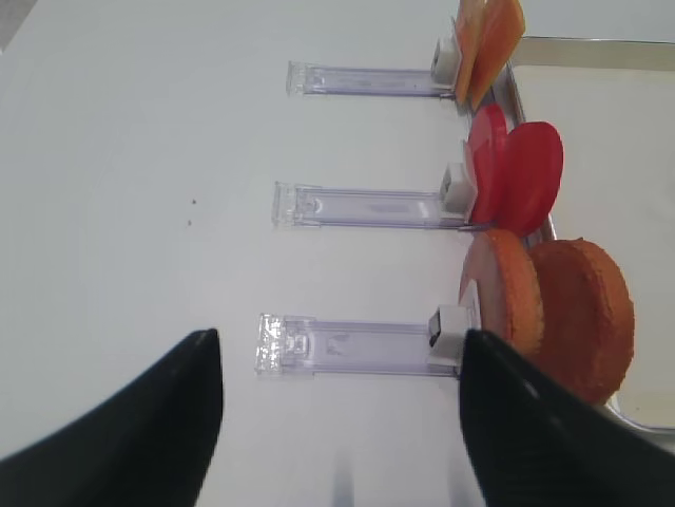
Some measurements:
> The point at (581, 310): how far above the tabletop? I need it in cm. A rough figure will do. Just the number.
8
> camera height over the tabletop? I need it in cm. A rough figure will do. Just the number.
32
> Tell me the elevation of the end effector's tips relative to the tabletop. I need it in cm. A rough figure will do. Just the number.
20
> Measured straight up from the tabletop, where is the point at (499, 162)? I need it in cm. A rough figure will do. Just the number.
7
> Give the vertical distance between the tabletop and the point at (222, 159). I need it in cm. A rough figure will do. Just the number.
0
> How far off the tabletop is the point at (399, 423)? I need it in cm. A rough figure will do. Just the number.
0
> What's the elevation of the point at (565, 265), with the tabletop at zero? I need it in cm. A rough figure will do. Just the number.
8
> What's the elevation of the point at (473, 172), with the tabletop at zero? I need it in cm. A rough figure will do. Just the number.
4
